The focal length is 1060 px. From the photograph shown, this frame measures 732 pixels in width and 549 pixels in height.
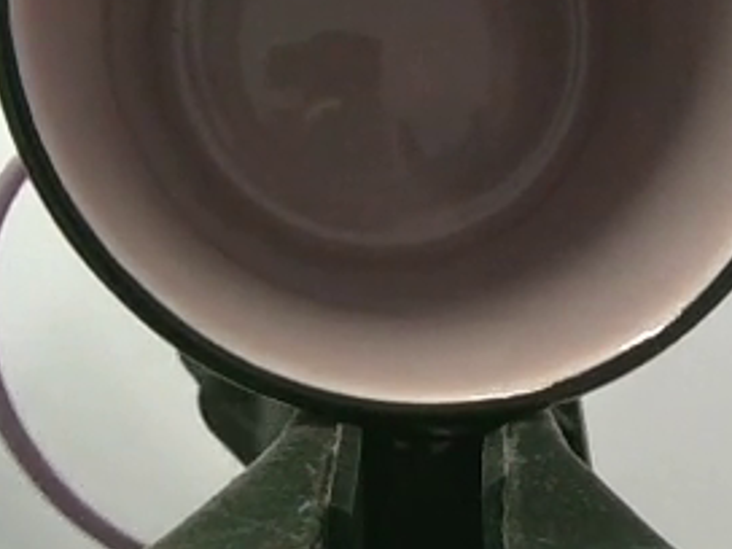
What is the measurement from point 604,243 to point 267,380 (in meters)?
0.045

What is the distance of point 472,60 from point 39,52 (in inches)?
2.33

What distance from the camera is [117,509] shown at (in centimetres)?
83.0

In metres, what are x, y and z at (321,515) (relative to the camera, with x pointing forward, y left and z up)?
(0.092, 0.004, -0.021)

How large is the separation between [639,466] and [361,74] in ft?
2.170

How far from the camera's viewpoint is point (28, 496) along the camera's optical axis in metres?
0.845

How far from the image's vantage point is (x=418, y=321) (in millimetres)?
129

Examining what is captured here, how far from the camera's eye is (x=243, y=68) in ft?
0.478

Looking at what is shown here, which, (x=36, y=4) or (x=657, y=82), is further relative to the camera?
(x=657, y=82)

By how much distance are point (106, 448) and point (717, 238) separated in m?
0.766

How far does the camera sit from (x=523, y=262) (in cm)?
13.6

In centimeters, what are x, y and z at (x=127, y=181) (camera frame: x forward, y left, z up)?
(12.2, 2.6, 1.1)

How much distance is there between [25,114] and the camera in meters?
0.110

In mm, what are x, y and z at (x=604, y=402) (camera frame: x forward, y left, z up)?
(758, -174, -93)

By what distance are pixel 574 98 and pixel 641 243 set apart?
0.030 metres

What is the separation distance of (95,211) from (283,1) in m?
0.048

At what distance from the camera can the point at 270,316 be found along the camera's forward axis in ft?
0.405

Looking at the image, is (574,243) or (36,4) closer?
(36,4)

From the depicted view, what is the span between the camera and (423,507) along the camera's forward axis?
121mm

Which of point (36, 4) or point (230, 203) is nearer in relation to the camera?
point (36, 4)

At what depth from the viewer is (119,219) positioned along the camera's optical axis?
0.117m
